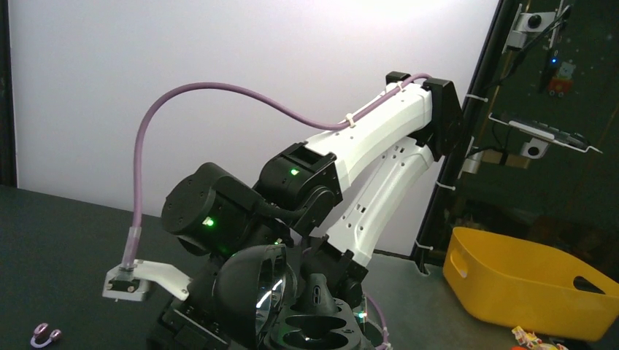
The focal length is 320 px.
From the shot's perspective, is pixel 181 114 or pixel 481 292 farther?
pixel 181 114

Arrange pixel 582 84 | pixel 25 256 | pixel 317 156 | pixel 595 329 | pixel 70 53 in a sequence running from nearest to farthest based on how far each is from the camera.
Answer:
pixel 317 156, pixel 25 256, pixel 595 329, pixel 70 53, pixel 582 84

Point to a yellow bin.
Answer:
(533, 281)

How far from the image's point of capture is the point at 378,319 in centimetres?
55.5

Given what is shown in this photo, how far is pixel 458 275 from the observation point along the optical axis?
661mm

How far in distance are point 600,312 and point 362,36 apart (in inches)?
27.22

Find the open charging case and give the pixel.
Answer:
(321,327)

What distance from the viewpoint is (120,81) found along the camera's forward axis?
68.3 centimetres

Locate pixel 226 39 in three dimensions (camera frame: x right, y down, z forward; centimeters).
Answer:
(-17.8, -28.9, 65.9)

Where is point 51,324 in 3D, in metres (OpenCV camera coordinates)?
(-0.338, 0.191, 0.408)

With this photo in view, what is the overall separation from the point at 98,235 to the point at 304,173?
0.52m

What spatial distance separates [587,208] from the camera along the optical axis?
58.11 inches

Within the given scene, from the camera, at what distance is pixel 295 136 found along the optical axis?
28.11 inches

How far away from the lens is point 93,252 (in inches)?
22.05

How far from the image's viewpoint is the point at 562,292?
56.3cm

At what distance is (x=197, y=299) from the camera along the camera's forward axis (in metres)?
0.29

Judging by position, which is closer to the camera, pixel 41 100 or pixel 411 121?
pixel 411 121

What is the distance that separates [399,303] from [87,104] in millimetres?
786

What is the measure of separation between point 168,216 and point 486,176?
1.42 meters
